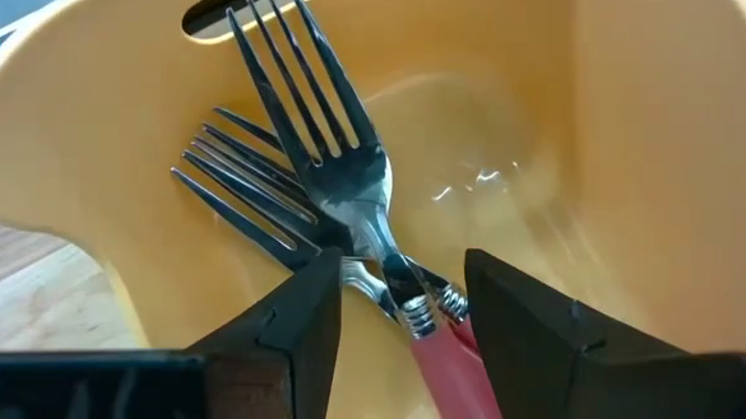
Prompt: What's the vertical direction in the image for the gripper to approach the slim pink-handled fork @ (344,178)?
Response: Up

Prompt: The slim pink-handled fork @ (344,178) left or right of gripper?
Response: Left

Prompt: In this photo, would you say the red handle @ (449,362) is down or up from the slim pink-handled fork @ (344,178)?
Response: Down

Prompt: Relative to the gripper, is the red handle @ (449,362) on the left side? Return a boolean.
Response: False

